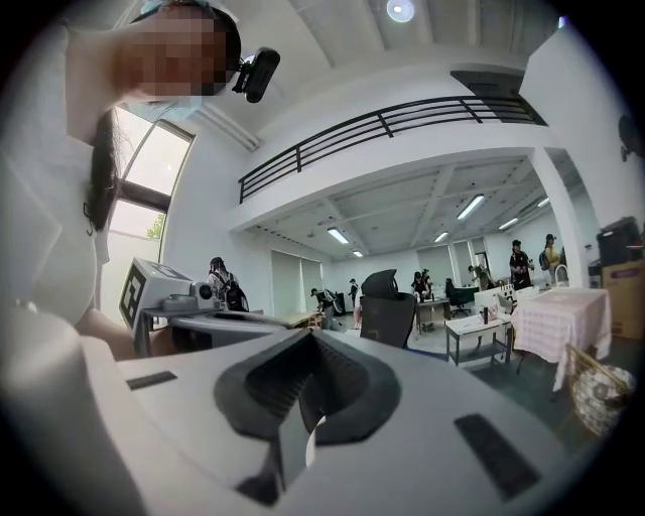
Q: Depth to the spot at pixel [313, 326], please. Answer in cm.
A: 360.3cm
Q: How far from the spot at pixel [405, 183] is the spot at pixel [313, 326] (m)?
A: 3.582m
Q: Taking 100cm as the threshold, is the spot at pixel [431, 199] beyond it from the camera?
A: yep
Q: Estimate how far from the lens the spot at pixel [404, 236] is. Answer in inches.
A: 161.3in
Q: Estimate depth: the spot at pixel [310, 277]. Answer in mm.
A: 4848mm
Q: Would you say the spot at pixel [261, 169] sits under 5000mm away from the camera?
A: yep
